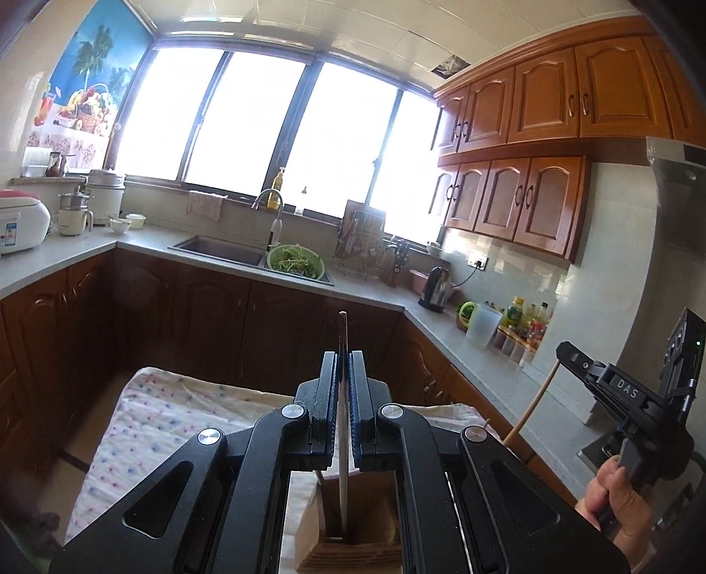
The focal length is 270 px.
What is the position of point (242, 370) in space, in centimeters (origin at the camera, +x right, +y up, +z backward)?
(-47.4, -39.5, -123.4)

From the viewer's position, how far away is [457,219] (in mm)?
1434

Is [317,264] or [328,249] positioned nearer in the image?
[317,264]

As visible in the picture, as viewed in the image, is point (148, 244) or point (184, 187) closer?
point (148, 244)

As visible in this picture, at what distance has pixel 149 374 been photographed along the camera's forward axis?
40.0 centimetres

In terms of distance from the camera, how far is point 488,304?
138.8 centimetres

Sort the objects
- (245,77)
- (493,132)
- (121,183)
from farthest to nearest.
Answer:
(245,77) > (121,183) > (493,132)

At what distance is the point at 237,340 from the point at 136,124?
178.5cm

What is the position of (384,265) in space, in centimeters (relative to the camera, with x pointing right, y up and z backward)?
(26.6, 14.8, -162.3)

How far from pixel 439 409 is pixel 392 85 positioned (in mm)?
2080

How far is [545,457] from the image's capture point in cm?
40.3

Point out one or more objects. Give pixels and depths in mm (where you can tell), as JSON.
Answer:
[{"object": "kettle", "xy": [434, 285], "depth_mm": 1340}, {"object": "plastic jug", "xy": [483, 326], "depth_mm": 996}, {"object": "thin metal utensil", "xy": [342, 441]}, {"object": "cloth-covered table", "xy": [168, 424], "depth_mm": 335}, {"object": "wooden holder", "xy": [353, 547]}, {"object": "chopstick", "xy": [531, 406], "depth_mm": 167}]

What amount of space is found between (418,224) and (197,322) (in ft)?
5.307

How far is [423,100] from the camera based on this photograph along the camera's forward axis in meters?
1.674

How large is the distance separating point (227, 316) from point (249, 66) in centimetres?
174.7

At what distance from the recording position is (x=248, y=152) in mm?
1596

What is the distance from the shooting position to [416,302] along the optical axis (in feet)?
4.657

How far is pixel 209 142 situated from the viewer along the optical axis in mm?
1519
